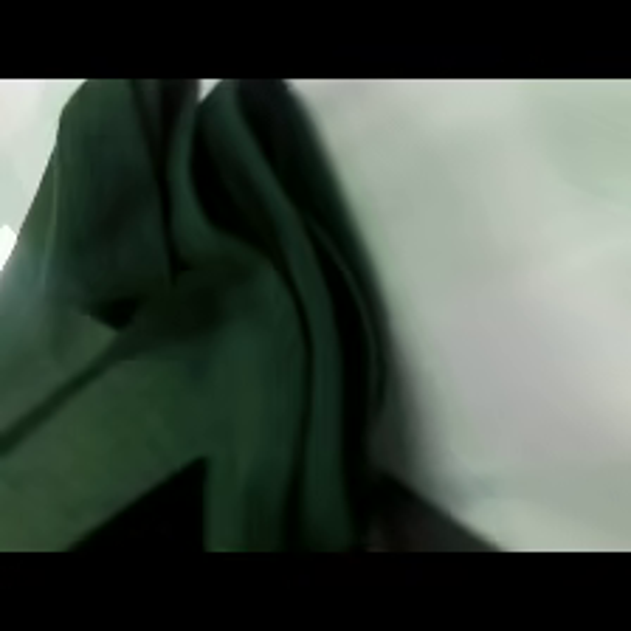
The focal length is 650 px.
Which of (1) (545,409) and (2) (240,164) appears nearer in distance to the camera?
(1) (545,409)

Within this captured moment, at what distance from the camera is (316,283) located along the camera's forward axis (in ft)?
0.492

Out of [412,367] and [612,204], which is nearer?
[612,204]

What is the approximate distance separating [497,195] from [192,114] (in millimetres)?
90

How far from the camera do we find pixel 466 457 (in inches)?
5.23

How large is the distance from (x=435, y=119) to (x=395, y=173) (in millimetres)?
13

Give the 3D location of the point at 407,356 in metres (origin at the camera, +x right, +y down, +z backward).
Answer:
(0.028, 0.001, -0.137)

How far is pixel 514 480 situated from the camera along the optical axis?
0.415 feet

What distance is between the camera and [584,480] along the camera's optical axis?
116mm

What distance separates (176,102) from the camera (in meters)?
0.175

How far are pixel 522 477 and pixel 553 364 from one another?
0.080 ft

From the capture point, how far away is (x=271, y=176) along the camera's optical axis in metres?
0.156

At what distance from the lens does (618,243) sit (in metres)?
0.103

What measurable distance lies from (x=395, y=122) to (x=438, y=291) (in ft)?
0.110

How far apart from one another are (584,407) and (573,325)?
1.5 cm

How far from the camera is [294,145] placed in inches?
6.00

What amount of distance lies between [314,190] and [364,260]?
0.070 feet

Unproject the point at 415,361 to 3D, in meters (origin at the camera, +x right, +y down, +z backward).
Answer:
(0.030, 0.002, -0.135)

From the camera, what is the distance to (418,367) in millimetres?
135

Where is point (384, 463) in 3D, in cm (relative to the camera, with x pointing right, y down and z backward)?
(2.7, 2.7, -15.5)
